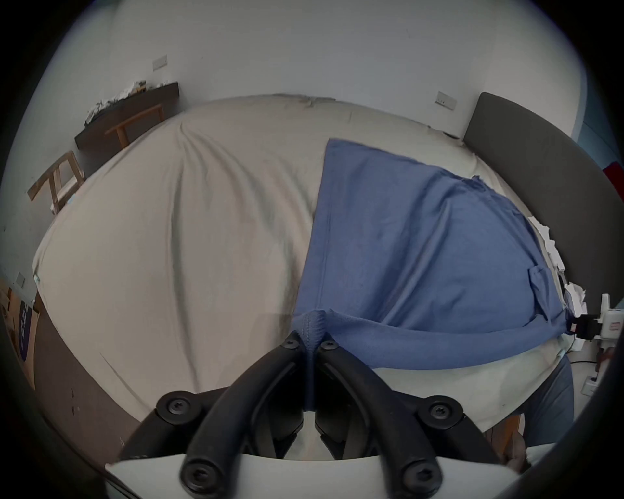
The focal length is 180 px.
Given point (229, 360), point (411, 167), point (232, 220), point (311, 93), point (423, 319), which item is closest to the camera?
point (229, 360)

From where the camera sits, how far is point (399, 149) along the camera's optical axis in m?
0.450

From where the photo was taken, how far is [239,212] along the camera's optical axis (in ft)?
0.738

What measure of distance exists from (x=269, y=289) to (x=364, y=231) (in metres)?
0.133

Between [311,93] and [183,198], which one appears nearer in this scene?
[183,198]

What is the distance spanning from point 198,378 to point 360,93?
1.453 meters

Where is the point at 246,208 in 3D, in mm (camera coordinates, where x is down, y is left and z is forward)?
(-55, 86, 231)

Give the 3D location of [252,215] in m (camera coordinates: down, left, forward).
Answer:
(-0.045, 0.075, 0.223)

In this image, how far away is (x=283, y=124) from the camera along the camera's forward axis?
0.481m

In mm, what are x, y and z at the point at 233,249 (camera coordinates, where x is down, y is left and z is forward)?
(-1, 86, 191)

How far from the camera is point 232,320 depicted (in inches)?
5.76

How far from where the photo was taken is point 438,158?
1.596 ft

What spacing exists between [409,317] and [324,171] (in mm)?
261

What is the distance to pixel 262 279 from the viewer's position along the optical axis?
0.173 metres

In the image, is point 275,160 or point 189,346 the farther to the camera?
point 275,160

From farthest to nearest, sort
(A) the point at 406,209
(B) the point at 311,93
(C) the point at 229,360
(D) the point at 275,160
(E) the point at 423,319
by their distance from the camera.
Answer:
(B) the point at 311,93 > (D) the point at 275,160 > (A) the point at 406,209 > (E) the point at 423,319 > (C) the point at 229,360

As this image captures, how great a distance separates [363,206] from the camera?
9.98 inches

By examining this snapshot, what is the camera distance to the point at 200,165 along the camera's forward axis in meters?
0.298

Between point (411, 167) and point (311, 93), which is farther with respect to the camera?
point (311, 93)

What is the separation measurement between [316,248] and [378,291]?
8.0 cm

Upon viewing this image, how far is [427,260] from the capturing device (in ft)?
0.659

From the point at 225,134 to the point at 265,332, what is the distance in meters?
0.508

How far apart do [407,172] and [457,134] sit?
131.4 cm
